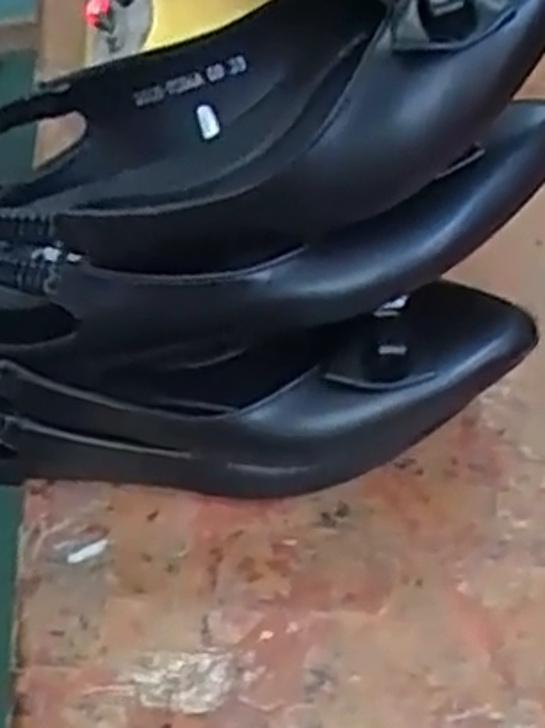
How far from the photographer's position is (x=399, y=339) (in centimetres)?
36.9

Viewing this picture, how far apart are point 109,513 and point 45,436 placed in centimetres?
5.5

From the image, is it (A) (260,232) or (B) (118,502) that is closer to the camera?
(A) (260,232)

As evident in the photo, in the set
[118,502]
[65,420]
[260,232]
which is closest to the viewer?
[260,232]

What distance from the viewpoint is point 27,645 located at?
407 millimetres

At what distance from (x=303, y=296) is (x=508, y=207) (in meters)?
0.081

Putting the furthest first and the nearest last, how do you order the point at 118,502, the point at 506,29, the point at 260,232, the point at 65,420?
1. the point at 118,502
2. the point at 65,420
3. the point at 260,232
4. the point at 506,29

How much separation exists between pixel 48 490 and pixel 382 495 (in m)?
0.140

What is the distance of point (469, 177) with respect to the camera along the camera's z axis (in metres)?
0.360

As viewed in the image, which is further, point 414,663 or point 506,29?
point 414,663

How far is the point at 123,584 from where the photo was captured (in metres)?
0.420

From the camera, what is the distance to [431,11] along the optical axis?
0.315 meters

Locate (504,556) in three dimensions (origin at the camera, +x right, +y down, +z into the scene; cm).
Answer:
(9.4, 7.8, 41.4)

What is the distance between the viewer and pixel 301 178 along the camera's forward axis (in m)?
0.351

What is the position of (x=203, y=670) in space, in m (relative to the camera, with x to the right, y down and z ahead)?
(-0.026, 0.116, 0.396)

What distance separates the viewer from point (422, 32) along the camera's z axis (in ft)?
1.047

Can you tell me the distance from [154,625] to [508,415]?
0.175 metres

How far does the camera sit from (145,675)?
39.5 centimetres

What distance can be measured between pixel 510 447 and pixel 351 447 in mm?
88

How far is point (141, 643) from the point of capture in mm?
404

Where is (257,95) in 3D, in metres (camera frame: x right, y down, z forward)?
(-0.005, -0.101, 0.395)

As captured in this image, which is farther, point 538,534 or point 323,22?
point 538,534
